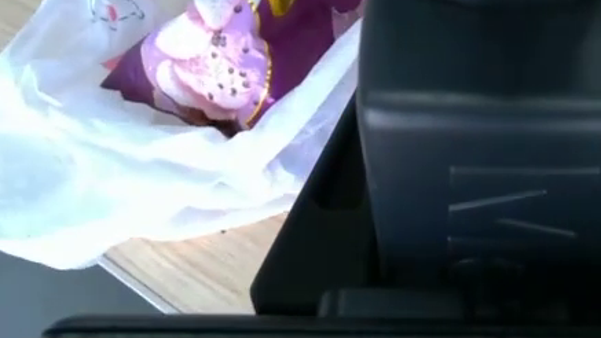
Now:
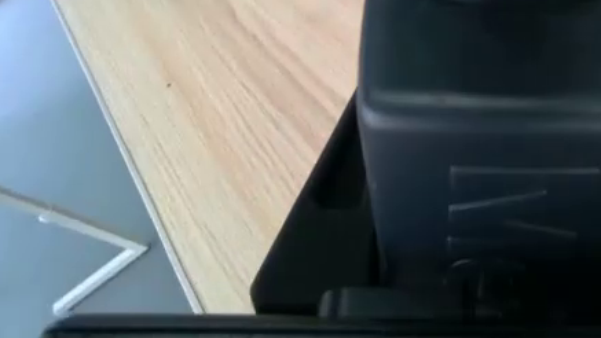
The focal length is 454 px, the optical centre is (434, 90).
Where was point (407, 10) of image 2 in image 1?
on the gripper
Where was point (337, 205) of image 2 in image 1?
on the gripper
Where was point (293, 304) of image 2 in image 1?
on the gripper
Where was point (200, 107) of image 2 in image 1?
out of view
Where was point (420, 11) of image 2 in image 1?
on the gripper
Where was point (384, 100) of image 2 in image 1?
on the gripper
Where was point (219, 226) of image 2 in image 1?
out of view
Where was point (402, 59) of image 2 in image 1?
on the gripper
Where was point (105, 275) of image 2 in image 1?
out of view
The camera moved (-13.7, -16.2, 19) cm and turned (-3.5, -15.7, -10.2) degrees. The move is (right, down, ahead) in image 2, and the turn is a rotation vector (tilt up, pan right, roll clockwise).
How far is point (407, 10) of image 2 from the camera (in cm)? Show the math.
Same point in image 1: it moves with the camera, so can't triangulate
Depth ≈ 6.1 cm
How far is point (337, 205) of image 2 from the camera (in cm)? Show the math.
Same point in image 1: it moves with the camera, so can't triangulate
Depth ≈ 8.1 cm
